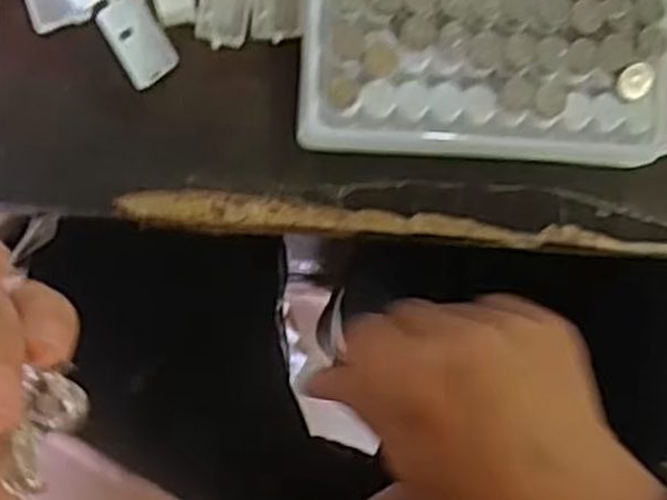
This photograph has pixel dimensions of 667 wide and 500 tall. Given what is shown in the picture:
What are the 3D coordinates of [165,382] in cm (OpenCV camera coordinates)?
(-8.7, 6.9, 44.0)

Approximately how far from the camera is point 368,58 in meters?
0.30

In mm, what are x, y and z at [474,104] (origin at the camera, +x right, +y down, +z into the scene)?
(48, -48, 307)

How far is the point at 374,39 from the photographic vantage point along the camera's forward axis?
11.86 inches

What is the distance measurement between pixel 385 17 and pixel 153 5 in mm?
78

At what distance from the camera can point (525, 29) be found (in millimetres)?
310

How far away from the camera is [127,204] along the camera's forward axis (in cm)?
31.1

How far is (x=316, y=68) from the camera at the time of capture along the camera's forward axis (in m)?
0.30

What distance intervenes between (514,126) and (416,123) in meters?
0.04

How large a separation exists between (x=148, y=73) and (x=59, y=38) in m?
0.03

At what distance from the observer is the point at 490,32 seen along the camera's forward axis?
310 mm

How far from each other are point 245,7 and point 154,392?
8.08 inches

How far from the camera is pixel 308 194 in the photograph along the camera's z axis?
0.32 m

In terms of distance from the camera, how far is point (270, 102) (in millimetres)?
323

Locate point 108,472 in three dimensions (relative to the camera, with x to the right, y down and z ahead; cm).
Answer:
(-11.1, 10.9, 41.0)

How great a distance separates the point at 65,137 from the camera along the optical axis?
0.31 m
